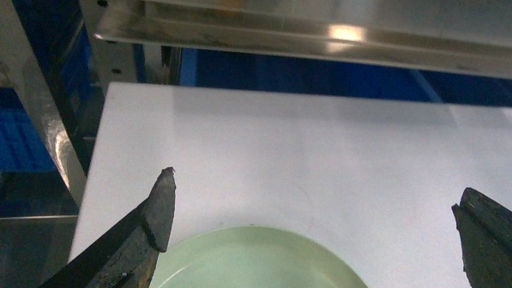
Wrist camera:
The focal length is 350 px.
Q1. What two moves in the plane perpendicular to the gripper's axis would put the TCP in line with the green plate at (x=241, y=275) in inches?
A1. 1.4 inches to the left, 5.1 inches down

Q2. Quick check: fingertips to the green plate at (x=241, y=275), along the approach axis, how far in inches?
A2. ~2.8 inches

